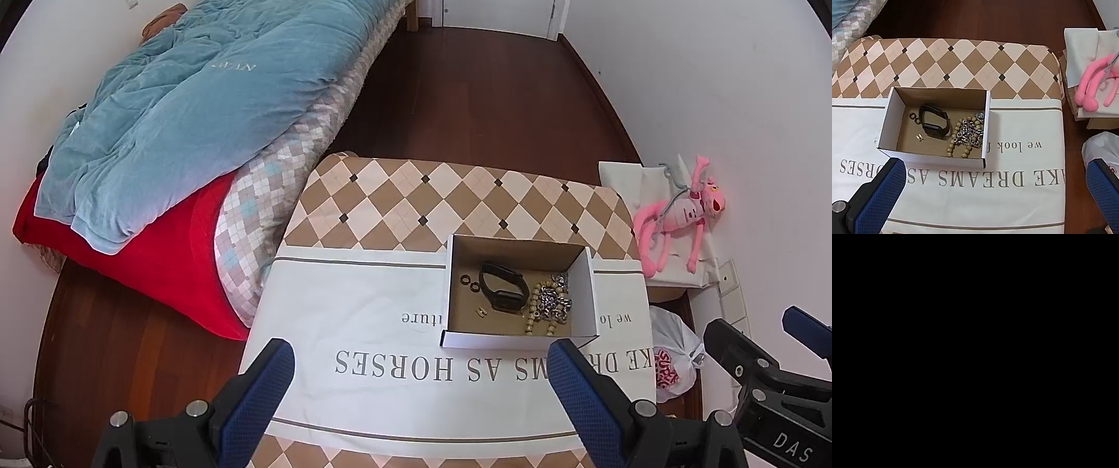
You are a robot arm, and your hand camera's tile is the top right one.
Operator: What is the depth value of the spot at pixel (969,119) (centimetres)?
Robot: The spot at pixel (969,119) sits about 41.6 centimetres away.
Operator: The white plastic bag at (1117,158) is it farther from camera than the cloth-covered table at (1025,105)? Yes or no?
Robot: yes
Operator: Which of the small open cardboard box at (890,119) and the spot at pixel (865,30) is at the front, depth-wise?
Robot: Pretty sure it's the small open cardboard box at (890,119).
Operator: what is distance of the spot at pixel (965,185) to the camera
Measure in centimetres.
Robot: The camera is 37.1 centimetres from the spot at pixel (965,185).
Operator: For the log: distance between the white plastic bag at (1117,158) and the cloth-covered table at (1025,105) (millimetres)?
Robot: Roughly 488 millimetres.
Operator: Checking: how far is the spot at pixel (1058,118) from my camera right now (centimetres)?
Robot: Maybe 41.5 centimetres.
